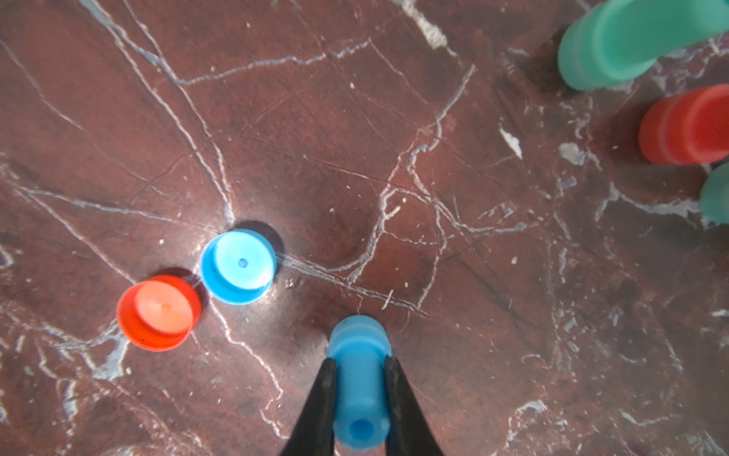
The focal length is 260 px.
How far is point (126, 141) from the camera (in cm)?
9.2
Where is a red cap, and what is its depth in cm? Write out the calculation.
Pixel: (158, 307)
Edges: (145, 280), (174, 347)
Span in pixels = √((174 − 145)² + (347 − 280)²) = 73 px
Physical span ≈ 2.7 cm
Distance from the camera = focal length × physical span / span in pixels = 260 × 2.7 / 73 = 9.6 cm
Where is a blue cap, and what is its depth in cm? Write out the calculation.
Pixel: (239, 255)
Edges: (201, 267), (276, 267)
Span in pixels = 276 − 201 = 75 px
Physical span ≈ 2.7 cm
Distance from the camera = focal length × physical span / span in pixels = 260 × 2.7 / 75 = 9.4 cm
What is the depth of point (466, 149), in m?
0.10
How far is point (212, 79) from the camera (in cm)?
9.1
